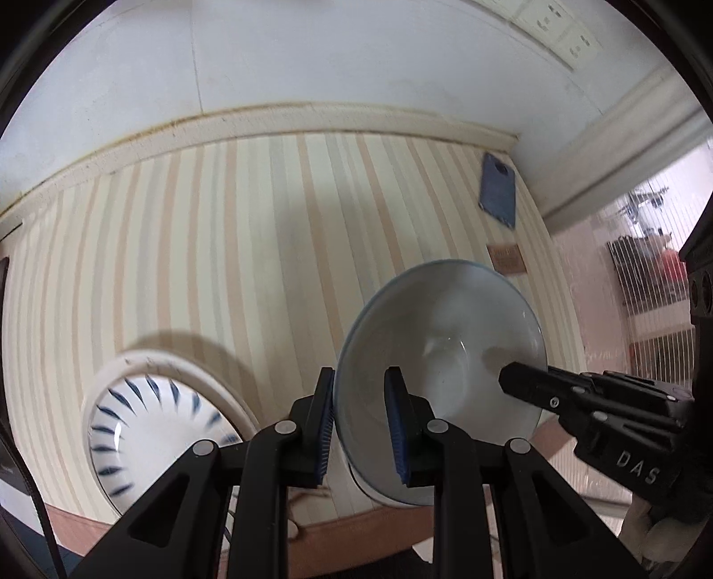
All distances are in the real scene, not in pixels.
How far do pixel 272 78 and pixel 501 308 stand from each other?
12.50 inches

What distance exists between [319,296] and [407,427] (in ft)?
0.64

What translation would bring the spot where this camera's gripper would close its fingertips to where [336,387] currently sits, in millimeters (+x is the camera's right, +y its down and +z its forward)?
(-8, -1, -27)

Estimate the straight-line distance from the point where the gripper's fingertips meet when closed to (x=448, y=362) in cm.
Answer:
5.2

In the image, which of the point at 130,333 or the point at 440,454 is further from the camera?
the point at 130,333

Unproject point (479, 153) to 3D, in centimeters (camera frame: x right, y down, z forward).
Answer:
(20.9, -25.4, 38.7)

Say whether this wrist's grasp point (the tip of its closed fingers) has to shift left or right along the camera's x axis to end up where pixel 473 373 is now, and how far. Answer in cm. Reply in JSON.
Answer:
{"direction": "right", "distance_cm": 6.6}

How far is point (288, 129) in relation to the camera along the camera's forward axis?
0.956 feet

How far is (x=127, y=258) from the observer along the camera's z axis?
0.698 ft

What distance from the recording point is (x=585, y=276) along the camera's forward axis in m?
0.41

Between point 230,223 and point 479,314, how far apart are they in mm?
245

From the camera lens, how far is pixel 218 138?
265 millimetres

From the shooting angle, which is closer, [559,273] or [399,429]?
[399,429]

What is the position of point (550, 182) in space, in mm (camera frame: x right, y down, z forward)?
(359, -221, 379)

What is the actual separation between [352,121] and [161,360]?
35.0 centimetres

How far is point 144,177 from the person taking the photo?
0.23 metres

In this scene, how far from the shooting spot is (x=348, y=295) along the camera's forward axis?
0.27 metres

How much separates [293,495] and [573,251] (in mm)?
616

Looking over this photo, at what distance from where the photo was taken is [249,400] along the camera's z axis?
0.22 meters

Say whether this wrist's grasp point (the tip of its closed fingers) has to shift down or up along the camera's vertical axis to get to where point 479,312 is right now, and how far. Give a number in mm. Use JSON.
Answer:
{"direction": "up", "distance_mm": 28}

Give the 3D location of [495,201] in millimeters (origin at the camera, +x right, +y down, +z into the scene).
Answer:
(208, -151, 356)

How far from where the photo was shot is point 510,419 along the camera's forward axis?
131 millimetres

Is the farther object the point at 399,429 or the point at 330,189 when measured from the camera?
the point at 330,189

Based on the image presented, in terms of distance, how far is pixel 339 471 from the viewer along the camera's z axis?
0.725 feet

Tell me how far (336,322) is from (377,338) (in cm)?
12.7

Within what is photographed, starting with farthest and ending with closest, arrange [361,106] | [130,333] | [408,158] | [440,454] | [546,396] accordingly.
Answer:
[408,158] > [361,106] > [130,333] > [546,396] > [440,454]

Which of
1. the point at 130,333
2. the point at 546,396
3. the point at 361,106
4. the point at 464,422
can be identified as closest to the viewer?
the point at 546,396
